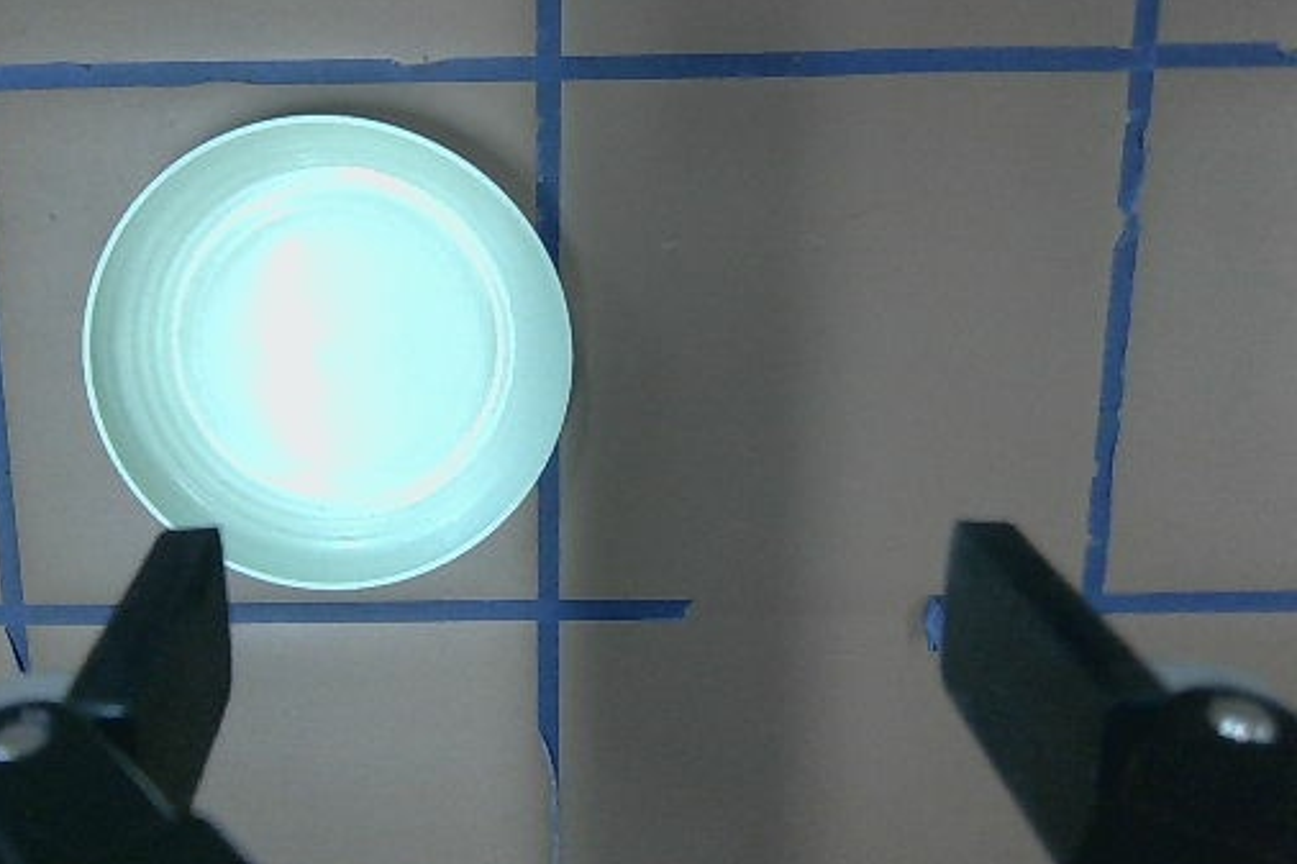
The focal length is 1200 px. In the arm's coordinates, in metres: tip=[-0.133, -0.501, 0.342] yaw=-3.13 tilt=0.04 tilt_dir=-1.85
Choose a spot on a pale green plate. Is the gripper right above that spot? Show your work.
Pale green plate: at (329, 349)
Where the gripper would land: (535, 232)
Gap right in the picture ≈ -0.086 m
Gap up in the picture ≈ -0.050 m
Picture right, in the arm's axes = (cos(yaw), sin(yaw)) = (cos(-3.13), sin(-3.13)) = (-1.000, -0.012)
Picture up, in the arm's axes = (-sin(yaw), cos(yaw)) = (0.012, -1.000)
Move = gap right * picture right + gap up * picture up = -0.086 * (-1.000, -0.012) + (-0.050) * (0.012, -1.000) = (0.085, 0.051) m
Target = tip + move = (-0.133, -0.501) + (0.085, 0.051) = (-0.048, -0.450) m
Distance to move = sqrt(0.085^2 + 0.051^2) = 0.099 m
Lined up (within 0.02 m)? 0.099 >= 0.02, so no
